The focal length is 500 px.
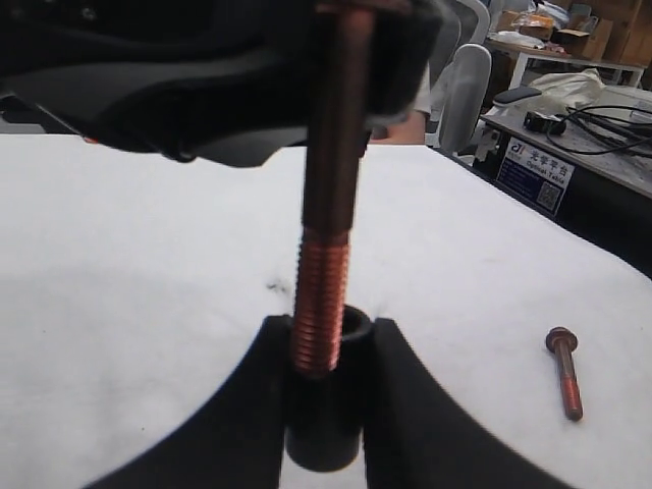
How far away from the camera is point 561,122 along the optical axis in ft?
2.30

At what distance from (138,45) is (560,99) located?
3.43 meters

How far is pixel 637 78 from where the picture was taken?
11.693 ft

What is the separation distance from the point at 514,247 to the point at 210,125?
431mm

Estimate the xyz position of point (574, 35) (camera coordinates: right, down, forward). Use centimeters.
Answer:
(163.7, -126.4, 337.0)

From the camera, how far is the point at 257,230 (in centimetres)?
43.8

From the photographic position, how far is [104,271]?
350mm

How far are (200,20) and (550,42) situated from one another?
388.7 centimetres

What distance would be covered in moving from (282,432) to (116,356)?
0.799ft

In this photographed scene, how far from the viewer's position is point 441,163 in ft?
2.30

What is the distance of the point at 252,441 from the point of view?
0.07m

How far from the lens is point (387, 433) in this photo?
0.08 m

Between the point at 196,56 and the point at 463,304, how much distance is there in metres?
0.34

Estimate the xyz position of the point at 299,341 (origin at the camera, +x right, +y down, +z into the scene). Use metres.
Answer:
(-0.006, 0.022, 0.090)

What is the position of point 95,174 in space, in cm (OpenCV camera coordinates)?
(-23.6, -4.6, 49.2)

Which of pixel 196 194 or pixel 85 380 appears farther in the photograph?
pixel 196 194

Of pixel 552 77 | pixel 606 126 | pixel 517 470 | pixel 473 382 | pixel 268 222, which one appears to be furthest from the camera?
pixel 552 77

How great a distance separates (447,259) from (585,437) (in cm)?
19.1

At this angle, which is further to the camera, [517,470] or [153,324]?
[153,324]

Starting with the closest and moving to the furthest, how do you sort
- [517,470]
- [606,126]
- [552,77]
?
1. [517,470]
2. [606,126]
3. [552,77]

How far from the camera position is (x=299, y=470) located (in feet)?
0.76

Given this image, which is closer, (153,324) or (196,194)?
(153,324)

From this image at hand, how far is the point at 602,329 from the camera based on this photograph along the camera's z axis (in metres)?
0.38
